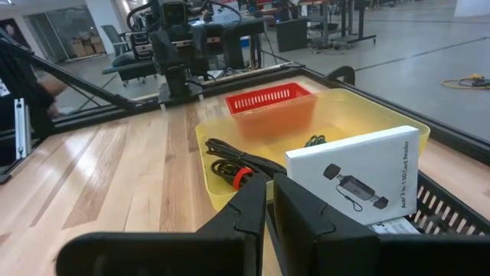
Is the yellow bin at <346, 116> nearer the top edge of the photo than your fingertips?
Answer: yes
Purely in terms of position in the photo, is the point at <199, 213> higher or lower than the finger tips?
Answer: lower
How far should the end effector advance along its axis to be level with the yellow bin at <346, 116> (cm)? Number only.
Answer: 31.0
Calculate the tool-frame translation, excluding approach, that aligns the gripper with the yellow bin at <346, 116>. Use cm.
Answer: 15.8 right; 5.5 down
